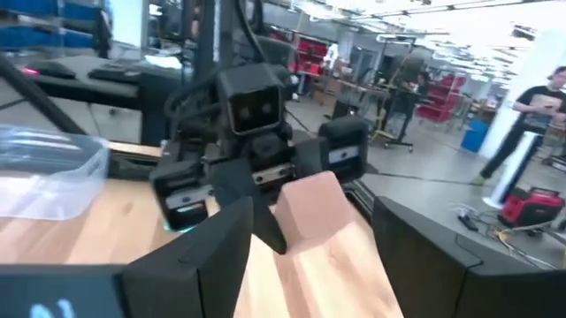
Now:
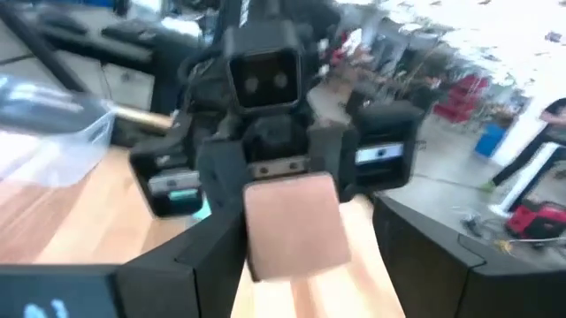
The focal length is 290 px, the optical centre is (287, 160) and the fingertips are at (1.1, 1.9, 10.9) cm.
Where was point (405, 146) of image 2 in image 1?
[360, 148]
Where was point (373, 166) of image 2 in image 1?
[339, 166]
